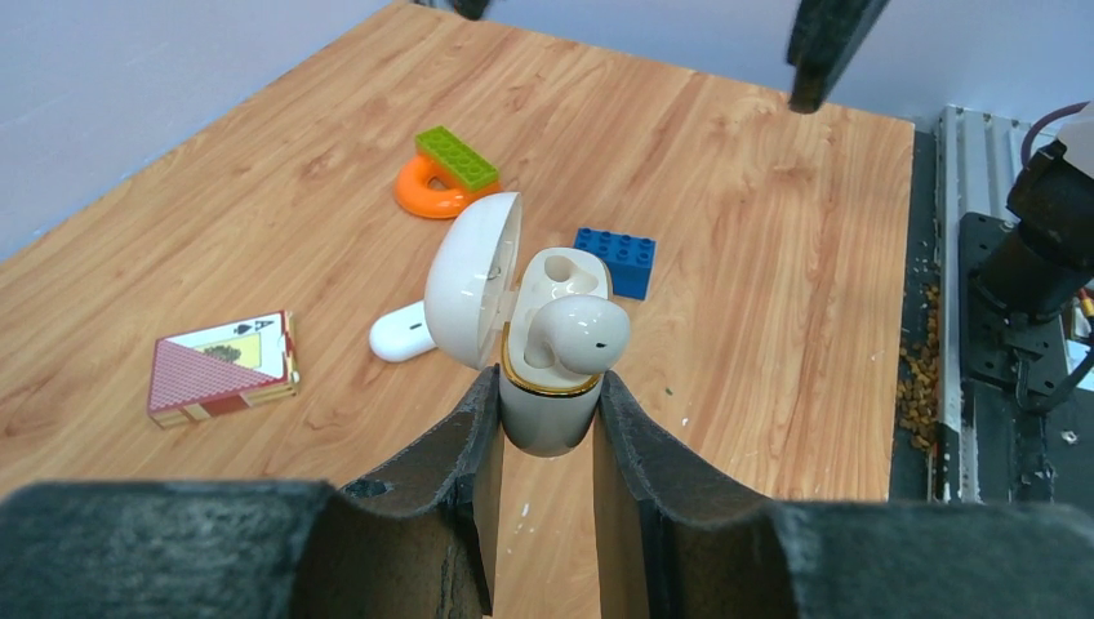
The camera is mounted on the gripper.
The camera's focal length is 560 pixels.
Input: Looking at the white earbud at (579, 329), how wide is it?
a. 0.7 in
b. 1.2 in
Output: a.
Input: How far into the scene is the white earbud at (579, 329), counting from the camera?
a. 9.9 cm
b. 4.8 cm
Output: a.
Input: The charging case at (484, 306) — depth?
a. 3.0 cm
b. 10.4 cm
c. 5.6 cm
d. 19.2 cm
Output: b.
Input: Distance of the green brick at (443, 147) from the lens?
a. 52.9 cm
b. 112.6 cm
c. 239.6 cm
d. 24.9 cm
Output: a.
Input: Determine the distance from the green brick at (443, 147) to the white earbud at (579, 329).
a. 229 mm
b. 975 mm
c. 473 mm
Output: c.
